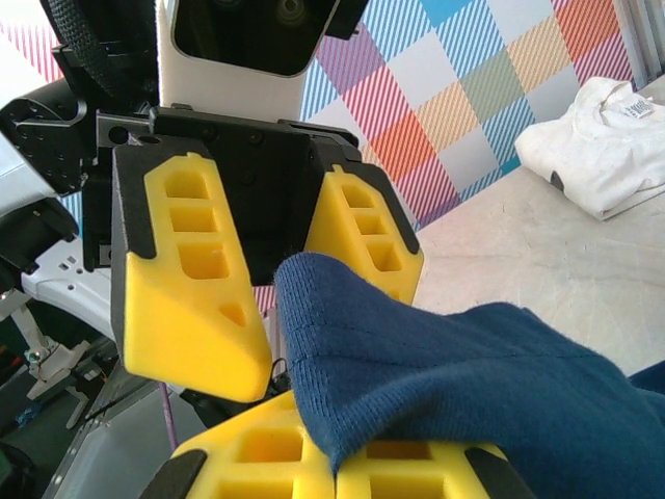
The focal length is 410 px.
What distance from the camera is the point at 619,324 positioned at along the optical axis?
360mm

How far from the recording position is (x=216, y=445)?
6.4cm

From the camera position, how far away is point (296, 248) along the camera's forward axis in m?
0.155

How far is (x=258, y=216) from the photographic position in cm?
15.6

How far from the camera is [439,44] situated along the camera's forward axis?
630 mm

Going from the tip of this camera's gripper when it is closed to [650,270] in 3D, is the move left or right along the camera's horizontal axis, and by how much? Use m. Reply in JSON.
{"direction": "right", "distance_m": 0.304}

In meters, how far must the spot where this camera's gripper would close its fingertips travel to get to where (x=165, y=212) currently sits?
0.059

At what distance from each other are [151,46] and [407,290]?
14.8cm

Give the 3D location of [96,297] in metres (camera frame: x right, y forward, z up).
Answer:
(-0.233, 0.407, -0.047)

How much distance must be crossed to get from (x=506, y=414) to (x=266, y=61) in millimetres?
118

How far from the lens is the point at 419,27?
0.617 m

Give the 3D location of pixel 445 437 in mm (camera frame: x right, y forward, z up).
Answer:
(19, 65, -30)

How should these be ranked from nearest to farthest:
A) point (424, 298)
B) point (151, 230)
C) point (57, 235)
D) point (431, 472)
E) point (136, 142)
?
1. point (431, 472)
2. point (151, 230)
3. point (136, 142)
4. point (57, 235)
5. point (424, 298)

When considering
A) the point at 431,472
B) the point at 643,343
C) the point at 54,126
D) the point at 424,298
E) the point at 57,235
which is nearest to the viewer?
the point at 431,472

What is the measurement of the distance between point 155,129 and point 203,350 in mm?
73

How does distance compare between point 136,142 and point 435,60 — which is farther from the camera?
point 435,60

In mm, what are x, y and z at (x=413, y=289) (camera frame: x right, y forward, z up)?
(24, 116, -11)

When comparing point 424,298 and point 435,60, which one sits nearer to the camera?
point 424,298

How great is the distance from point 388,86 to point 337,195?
1.904 ft

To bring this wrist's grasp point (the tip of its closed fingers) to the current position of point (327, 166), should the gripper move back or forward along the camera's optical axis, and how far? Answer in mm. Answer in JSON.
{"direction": "forward", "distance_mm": 44}

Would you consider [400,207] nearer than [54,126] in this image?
Yes

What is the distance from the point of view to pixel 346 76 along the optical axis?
638 millimetres

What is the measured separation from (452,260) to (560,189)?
16.3cm

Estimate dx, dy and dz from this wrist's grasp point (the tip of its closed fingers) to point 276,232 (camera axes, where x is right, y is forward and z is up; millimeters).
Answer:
(-22, 71, 43)

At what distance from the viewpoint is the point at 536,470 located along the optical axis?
0.071 metres

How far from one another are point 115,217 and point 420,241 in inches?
23.55

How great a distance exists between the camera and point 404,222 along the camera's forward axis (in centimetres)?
13.2
